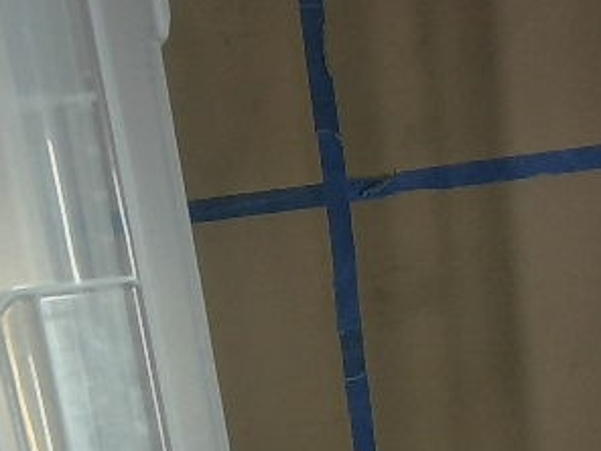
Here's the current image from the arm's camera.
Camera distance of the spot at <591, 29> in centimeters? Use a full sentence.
The photo places the spot at <591, 29> at a depth of 39.2 centimetres.
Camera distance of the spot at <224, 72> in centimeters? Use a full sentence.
The photo places the spot at <224, 72> at a depth of 39.3 centimetres.
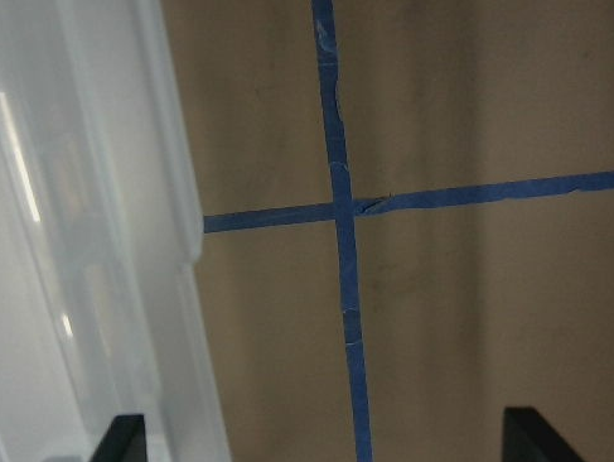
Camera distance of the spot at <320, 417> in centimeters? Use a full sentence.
The photo places the spot at <320, 417> at a depth of 36.8 centimetres.
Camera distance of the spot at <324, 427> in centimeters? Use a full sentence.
The photo places the spot at <324, 427> at a depth of 37.1 centimetres.
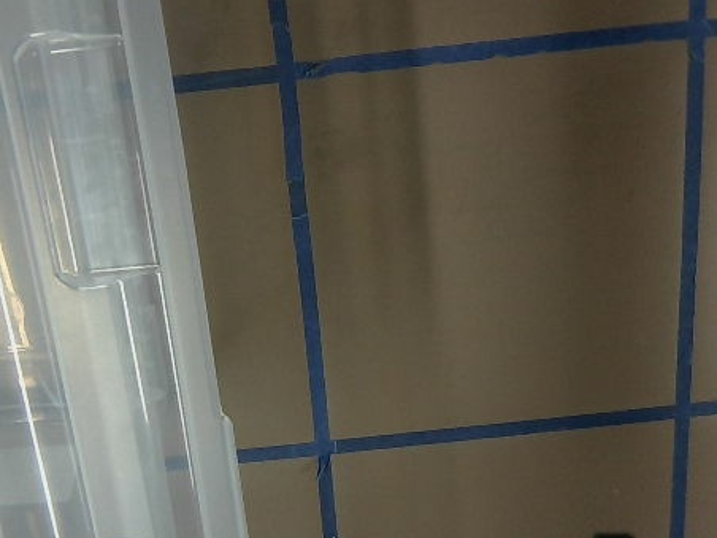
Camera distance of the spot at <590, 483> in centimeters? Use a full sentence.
The photo places the spot at <590, 483> at a depth of 50.9 centimetres.
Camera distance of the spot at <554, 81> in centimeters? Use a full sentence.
The photo places the spot at <554, 81> at a depth of 44.0 centimetres.
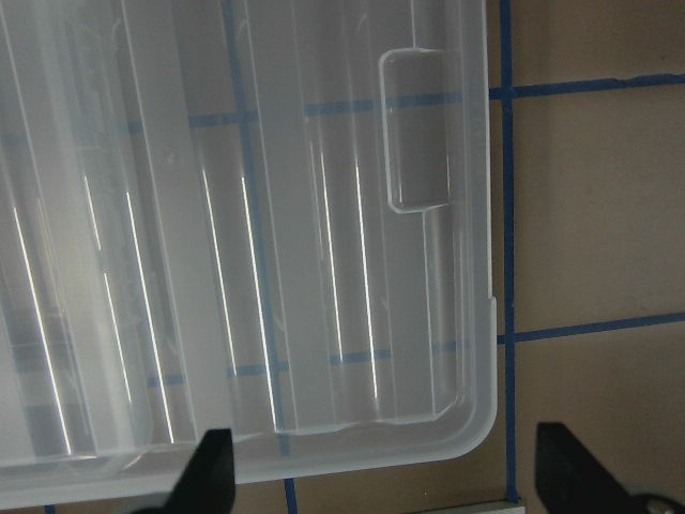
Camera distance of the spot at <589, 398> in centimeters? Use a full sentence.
The photo places the spot at <589, 398> at a depth of 53.3 centimetres.
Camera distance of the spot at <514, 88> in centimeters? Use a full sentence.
The photo places the spot at <514, 88> at a depth of 45.2 centimetres.
